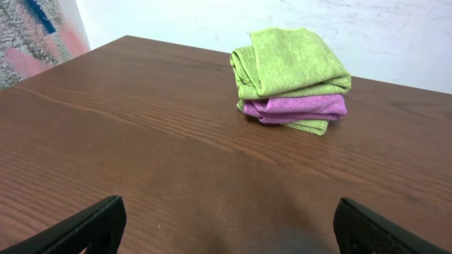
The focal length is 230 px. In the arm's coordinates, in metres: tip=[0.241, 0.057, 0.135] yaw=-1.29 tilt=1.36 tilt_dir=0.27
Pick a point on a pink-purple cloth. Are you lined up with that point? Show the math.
Pink-purple cloth: at (277, 110)
Spot straight below the gripper: below the image
Error right in the image ≈ 0.075 m
Error up in the image ≈ 0.216 m
Image right, in the arm's axes = (cos(yaw), sin(yaw)) = (cos(-1.29), sin(-1.29)) = (0.277, -0.961)
Image up, in the arm's axes = (-sin(yaw), cos(yaw)) = (0.961, 0.277)
Move = error right × image right + error up × image up = 0.075 × (0.277, -0.961) + 0.216 × (0.961, 0.277) = (0.228, -0.012) m
Goal = tip + move = (0.241, 0.057) + (0.228, -0.012) = (0.469, 0.045) m
Length of the move = √(0.228² + (-0.012)²) = 0.228 m
Lined up (within 0.02 m)? 0.228 ≥ 0.02, so no
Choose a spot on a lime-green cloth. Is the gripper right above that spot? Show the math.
Lime-green cloth: at (314, 126)
Spot straight below the gripper: below the image
Error right in the image ≈ 0.145 m
Error up in the image ≈ 0.232 m
Image right, in the arm's axes = (cos(yaw), sin(yaw)) = (cos(-1.29), sin(-1.29)) = (0.277, -0.961)
Image up, in the arm's axes = (-sin(yaw), cos(yaw)) = (0.961, 0.277)
Move = error right × image right + error up × image up = 0.145 × (0.277, -0.961) + 0.232 × (0.961, 0.277) = (0.263, -0.075) m
Goal = tip + move = (0.241, 0.057) + (0.263, -0.075) = (0.504, -0.018) m
Length of the move = √(0.263² + (-0.075)²) = 0.273 m
Lined up (within 0.02 m)? 0.273 ≥ 0.02, so no
